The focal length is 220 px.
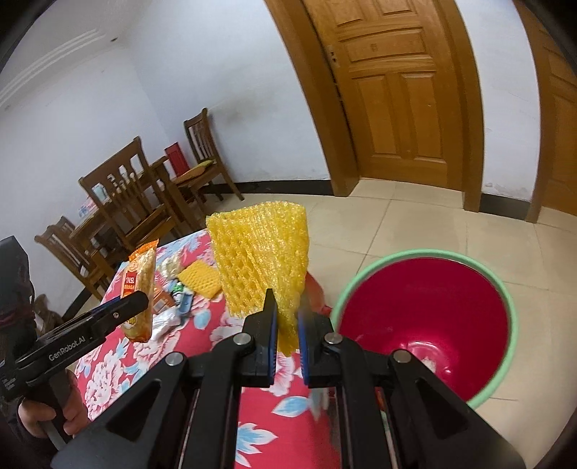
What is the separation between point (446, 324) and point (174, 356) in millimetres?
439

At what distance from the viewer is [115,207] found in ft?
3.125

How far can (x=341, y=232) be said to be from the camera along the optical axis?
1.217 meters

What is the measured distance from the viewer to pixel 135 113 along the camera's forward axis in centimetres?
191.2

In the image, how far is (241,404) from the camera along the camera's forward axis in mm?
190

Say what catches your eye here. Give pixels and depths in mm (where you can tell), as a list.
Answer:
- snack packet [139,285]: 169 mm
- yellow foam net [261,263]

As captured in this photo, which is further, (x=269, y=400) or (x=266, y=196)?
(x=266, y=196)

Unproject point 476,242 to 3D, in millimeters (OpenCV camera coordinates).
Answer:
(928, 16, 792)

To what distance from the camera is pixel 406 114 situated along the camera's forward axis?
1.045 metres

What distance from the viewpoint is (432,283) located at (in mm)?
295

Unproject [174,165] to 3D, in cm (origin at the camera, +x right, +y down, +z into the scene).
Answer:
(-127.1, -83.3, 218.4)

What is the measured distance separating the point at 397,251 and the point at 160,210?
1.311 m

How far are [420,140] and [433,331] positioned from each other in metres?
1.216

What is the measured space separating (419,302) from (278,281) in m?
0.328

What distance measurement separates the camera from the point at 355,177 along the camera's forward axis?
151.1 cm

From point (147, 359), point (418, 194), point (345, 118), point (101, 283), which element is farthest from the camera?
point (101, 283)

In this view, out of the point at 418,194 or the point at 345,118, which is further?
the point at 345,118

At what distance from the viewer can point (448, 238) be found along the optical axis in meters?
0.890
